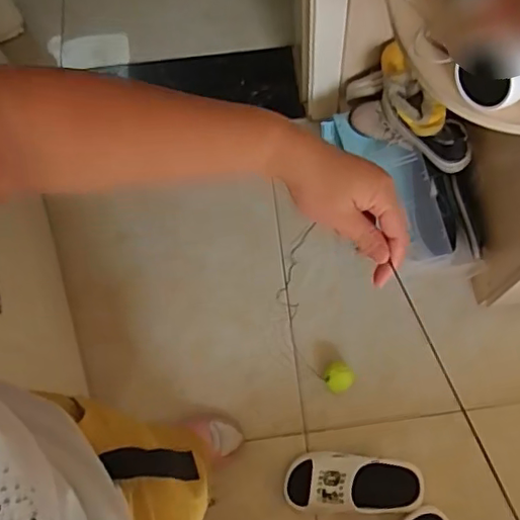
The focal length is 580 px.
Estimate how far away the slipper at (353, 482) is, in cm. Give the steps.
Edge pixels: (284, 480), (423, 487)
Physical span across the view ≈ 28.2 cm
Apparent span = √((423 - 284)² + (487 - 480)²) = 139 px
Depth = focal length × physical span / apparent span = 580 × 28.2 / 139 = 117.7 cm
